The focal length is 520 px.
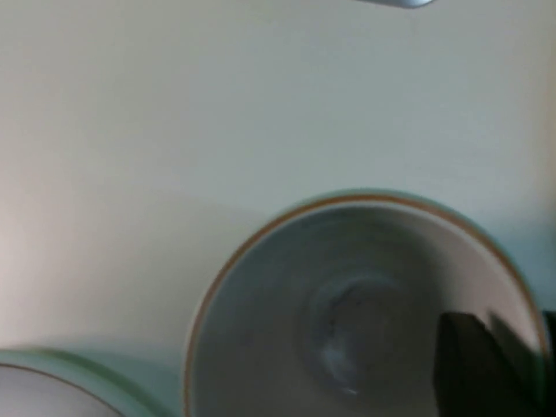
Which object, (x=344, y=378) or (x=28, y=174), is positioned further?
(x=28, y=174)

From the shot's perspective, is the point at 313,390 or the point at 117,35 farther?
the point at 117,35

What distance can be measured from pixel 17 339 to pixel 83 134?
3.24 inches

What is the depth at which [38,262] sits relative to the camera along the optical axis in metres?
0.21

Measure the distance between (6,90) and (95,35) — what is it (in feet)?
0.14

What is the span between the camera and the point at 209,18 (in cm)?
20.4

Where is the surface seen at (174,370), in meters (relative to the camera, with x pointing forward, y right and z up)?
(0.192, -0.037, -0.059)

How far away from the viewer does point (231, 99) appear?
0.652ft

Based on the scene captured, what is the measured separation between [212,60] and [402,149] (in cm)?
7.9

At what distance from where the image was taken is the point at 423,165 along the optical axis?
181mm

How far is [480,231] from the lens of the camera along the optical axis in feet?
0.57

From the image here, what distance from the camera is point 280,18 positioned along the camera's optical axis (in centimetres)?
19.8

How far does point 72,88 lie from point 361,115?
0.11 metres

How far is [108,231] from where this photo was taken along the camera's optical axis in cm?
20.4

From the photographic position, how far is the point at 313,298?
0.17m

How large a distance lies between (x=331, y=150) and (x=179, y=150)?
58 mm

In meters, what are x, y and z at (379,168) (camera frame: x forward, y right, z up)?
(0.184, 0.036, 0.014)

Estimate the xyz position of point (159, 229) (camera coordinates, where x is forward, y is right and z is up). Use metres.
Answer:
(0.200, -0.044, -0.008)

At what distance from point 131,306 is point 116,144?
0.203ft

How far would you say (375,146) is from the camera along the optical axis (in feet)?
0.61
